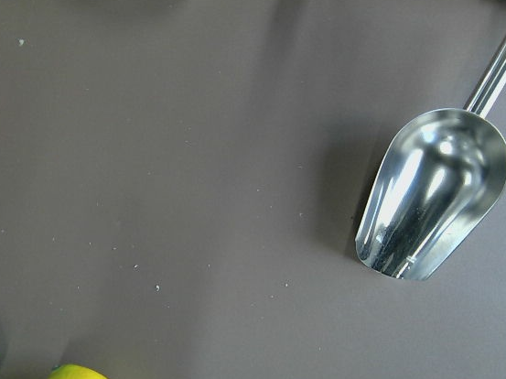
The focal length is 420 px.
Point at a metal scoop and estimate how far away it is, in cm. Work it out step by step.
Pixel: (432, 194)
Edges: (421, 115), (503, 189)
Apparent size = sqrt((503 - 421)^2 + (189 - 115)^2) = 110 px
True size: about 8.9 cm
Depth = focal length * true size / apparent size = 420 * 8.9 / 110 = 34.0 cm
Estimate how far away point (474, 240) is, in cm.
37.7
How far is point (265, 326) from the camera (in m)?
0.37
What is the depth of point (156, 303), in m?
0.38
